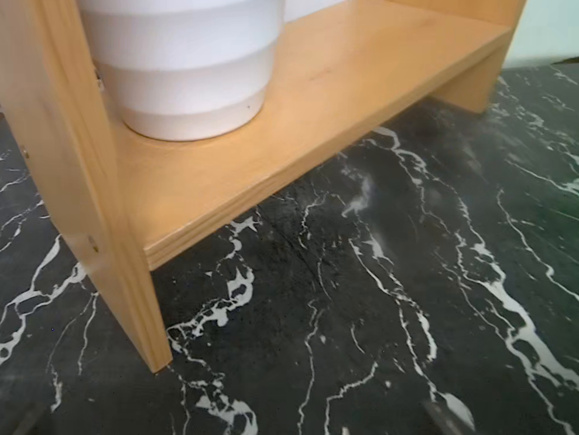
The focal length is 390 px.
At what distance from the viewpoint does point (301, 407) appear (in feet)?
0.63

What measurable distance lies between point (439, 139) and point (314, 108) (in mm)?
164

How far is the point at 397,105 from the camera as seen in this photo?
258 mm

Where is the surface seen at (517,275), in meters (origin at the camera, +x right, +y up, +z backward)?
(0.133, -0.032, -0.257)

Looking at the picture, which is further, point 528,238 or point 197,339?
point 528,238

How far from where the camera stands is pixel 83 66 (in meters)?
0.10

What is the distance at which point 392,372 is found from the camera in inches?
8.23

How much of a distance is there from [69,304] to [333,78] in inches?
8.59

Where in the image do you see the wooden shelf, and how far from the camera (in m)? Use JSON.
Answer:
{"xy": [295, 132], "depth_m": 0.221}

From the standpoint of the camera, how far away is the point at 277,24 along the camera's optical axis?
0.20 meters

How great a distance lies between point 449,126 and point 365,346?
0.24 meters

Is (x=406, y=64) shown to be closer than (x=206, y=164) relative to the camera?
No

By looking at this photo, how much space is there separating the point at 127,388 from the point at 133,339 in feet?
0.07

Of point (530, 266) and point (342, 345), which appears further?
point (530, 266)

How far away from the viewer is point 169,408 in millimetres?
188

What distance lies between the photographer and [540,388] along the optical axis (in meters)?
0.21

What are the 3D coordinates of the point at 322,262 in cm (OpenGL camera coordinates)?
(1.9, -2.7, -25.6)

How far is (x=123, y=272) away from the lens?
0.15m
